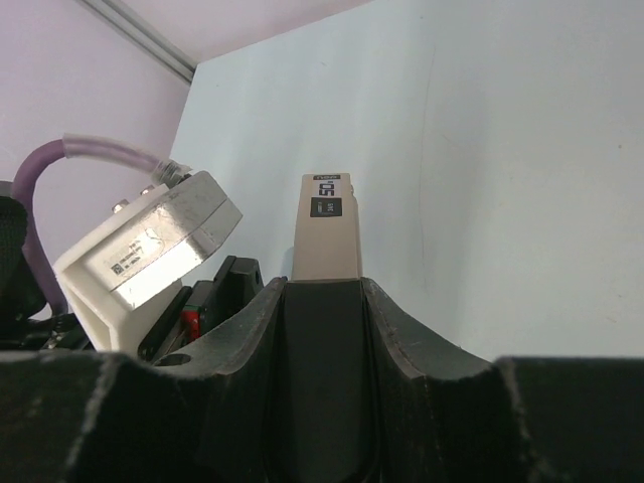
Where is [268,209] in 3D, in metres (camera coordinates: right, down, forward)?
(-0.067, -0.033, 0.471)

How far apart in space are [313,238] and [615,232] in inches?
9.57

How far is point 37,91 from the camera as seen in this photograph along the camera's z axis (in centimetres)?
52.0

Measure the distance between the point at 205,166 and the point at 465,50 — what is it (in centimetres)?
37.3

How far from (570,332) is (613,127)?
160 mm

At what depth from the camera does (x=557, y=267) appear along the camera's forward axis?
0.935 ft

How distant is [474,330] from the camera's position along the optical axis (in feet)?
0.994

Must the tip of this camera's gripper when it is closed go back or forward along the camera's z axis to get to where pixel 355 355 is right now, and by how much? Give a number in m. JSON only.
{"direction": "back", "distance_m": 0.035}

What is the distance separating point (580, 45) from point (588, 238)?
0.172 m

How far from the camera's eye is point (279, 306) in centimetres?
12.3

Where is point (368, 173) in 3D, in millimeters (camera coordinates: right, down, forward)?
(46, -66, 406)

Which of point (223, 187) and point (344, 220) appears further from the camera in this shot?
point (223, 187)

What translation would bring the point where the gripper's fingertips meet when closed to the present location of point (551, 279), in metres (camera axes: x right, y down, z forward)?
(0.169, 0.014, 0.135)

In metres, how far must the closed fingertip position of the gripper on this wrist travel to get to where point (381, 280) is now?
0.219

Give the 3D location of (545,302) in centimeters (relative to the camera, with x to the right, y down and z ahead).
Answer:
(16.2, 4.8, 28.2)

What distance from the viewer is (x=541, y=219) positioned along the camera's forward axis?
301 millimetres

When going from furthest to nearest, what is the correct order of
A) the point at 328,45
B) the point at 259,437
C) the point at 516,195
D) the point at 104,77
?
1. the point at 104,77
2. the point at 328,45
3. the point at 516,195
4. the point at 259,437

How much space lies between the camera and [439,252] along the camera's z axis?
339 millimetres

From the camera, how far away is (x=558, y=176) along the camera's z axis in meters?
0.304

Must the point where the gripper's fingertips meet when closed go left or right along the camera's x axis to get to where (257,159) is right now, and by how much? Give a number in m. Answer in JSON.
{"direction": "left", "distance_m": 0.086}

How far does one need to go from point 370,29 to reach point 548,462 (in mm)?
521

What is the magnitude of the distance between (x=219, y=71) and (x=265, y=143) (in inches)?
8.41

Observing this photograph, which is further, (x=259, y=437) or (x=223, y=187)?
(x=223, y=187)

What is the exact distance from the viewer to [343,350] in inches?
4.54

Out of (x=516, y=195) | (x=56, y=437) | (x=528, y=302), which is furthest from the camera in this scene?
(x=516, y=195)

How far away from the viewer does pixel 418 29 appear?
1.425ft

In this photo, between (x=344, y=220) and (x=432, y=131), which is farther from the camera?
(x=432, y=131)
